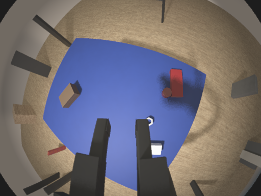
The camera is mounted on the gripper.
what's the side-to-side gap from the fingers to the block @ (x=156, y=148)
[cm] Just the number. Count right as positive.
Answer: +10
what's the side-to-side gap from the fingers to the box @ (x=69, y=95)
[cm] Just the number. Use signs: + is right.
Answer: -26
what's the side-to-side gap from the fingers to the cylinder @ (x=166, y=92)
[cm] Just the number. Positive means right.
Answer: +12
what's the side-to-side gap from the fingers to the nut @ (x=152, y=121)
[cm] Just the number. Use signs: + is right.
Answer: +8
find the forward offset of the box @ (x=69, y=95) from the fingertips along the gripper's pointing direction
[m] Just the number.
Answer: 0.20
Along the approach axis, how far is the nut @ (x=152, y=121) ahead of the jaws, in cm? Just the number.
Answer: 11
